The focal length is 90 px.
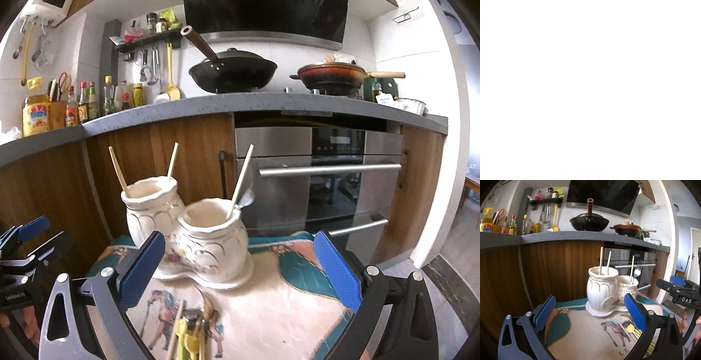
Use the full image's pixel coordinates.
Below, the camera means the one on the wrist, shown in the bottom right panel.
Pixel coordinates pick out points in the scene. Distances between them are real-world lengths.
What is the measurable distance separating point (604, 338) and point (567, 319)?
0.416 ft

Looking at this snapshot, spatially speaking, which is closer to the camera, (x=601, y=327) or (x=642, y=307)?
(x=642, y=307)

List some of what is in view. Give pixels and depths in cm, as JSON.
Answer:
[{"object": "fork", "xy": [636, 272], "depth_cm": 27.0}, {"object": "white ceramic double-pot utensil holder", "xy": [602, 293], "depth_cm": 21.3}, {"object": "patterned cloth", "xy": [584, 330], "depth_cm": 20.2}]

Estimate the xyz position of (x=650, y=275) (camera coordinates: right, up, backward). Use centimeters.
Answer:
(60.3, -5.8, -71.3)

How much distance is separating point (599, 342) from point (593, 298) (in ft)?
0.416

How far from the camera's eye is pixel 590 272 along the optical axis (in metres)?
0.230

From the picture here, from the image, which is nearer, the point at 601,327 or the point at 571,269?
the point at 601,327

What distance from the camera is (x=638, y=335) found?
0.165 meters

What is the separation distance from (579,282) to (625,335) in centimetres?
36.8

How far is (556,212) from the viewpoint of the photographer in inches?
28.58

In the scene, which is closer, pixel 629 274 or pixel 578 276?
pixel 578 276

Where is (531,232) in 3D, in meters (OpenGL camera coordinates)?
(-0.577, 0.371, -0.626)

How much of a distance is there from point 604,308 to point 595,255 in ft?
1.007

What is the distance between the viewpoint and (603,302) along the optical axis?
219 mm

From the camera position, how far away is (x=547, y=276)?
16.34 inches

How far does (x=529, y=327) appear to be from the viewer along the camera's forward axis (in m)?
0.044

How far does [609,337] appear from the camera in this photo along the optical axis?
0.175 m

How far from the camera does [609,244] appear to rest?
54.6 cm
